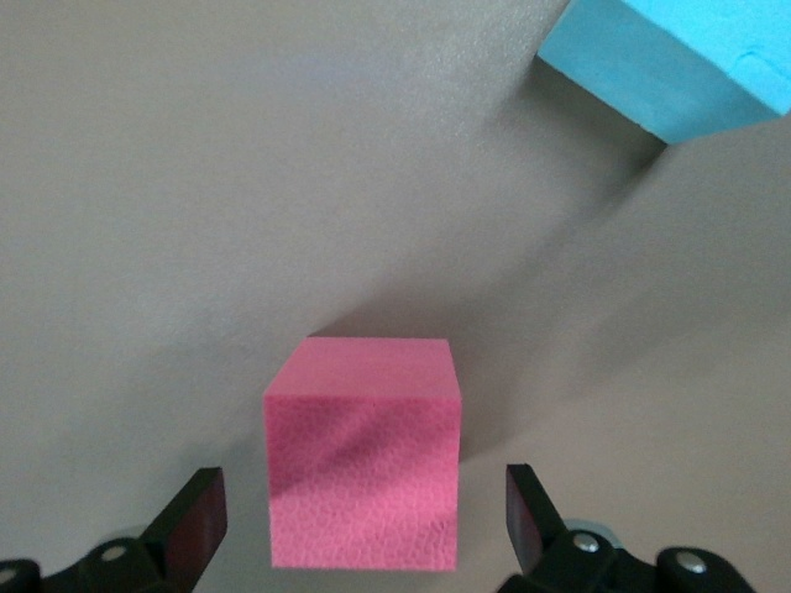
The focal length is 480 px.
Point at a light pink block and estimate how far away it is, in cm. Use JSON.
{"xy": [363, 410], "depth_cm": 14.2}
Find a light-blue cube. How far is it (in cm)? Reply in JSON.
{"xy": [690, 68], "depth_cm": 12.5}
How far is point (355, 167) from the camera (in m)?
0.18
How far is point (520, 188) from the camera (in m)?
0.18
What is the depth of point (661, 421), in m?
0.20
